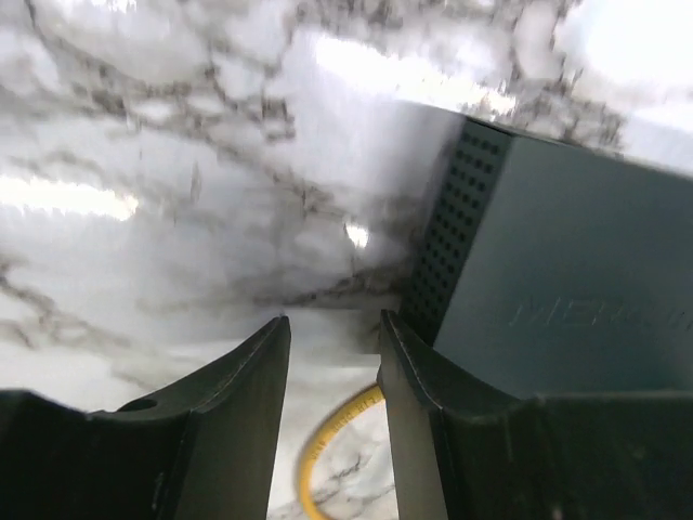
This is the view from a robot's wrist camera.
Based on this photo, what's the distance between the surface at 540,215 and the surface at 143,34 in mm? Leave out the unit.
116
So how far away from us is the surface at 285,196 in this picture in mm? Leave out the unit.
130
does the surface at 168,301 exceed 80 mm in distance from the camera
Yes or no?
Yes
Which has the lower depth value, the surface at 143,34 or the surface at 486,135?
surface at 143,34
